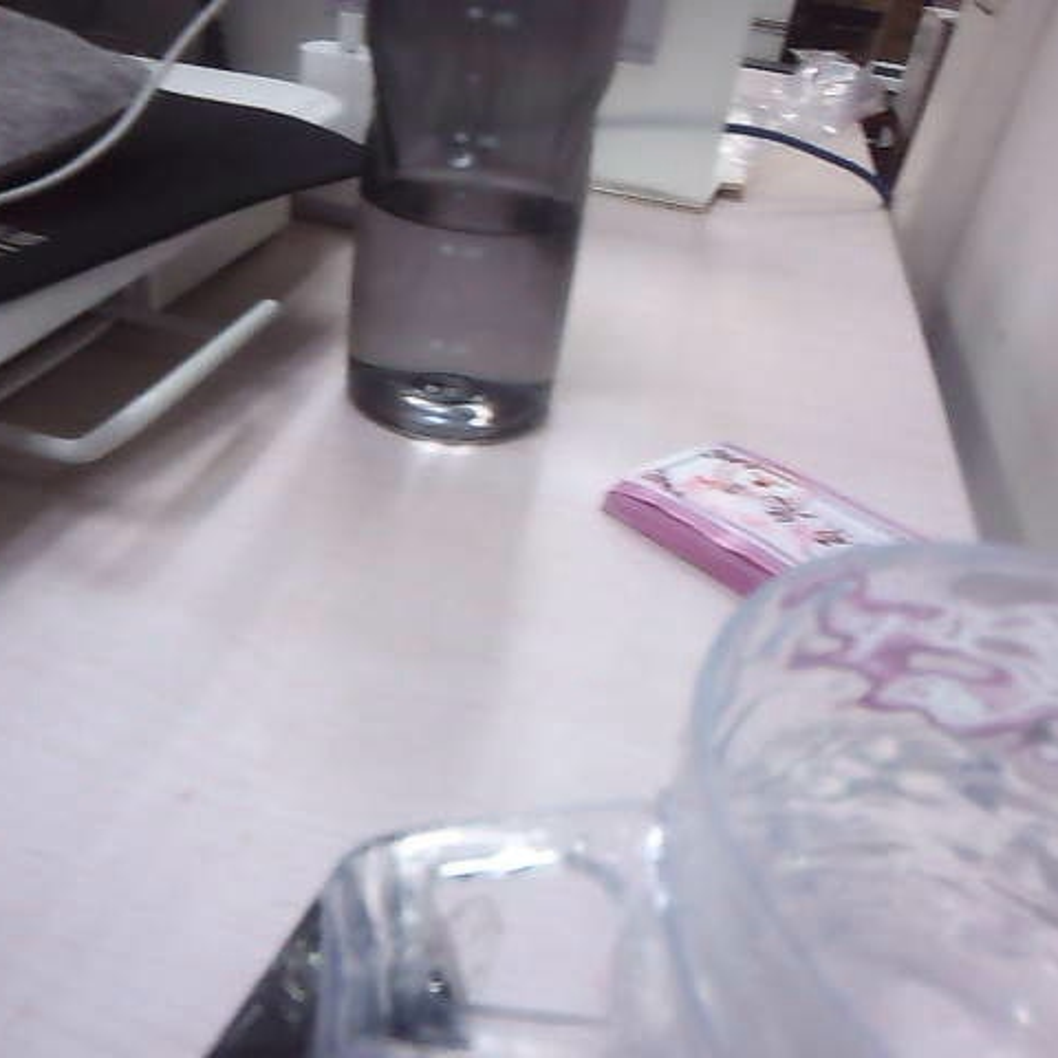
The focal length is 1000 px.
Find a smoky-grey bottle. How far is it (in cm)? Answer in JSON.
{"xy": [466, 219], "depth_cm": 28.1}
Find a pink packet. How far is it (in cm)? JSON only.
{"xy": [752, 510], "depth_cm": 28.4}
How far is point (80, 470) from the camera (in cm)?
28.0
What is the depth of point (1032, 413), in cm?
38.1
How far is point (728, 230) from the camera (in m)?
0.546
